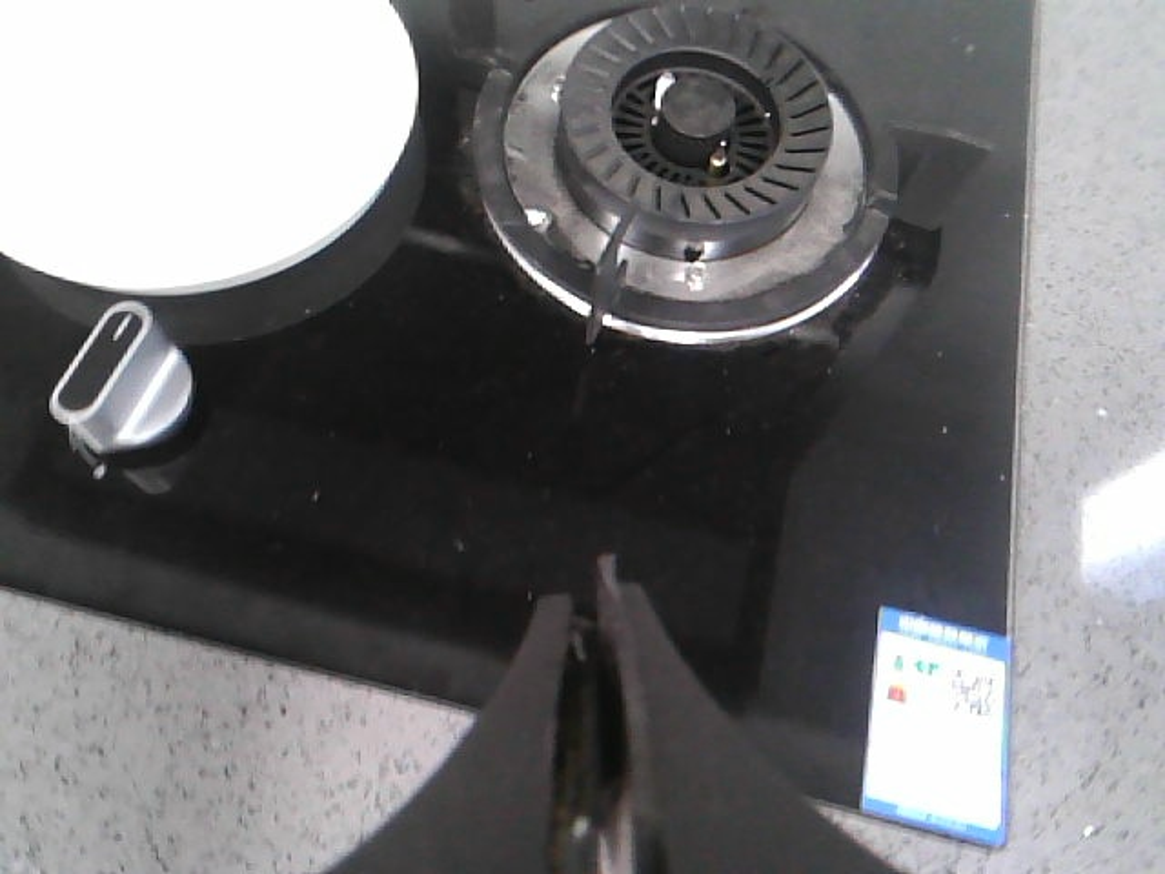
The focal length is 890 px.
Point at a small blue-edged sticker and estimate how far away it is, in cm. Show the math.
Pixel: (942, 716)
Opposite edges: (932, 831), (952, 623)
Size in pixels = sqrt((952 - 932)**2 + (831 - 623)**2) = 209 px
Real size ~ 6.8 cm
Depth = focal length * real size / size in pixels = 890 * 6.8 / 209 = 29.0 cm
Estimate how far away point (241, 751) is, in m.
0.285
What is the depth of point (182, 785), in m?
0.280
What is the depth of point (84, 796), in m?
0.276
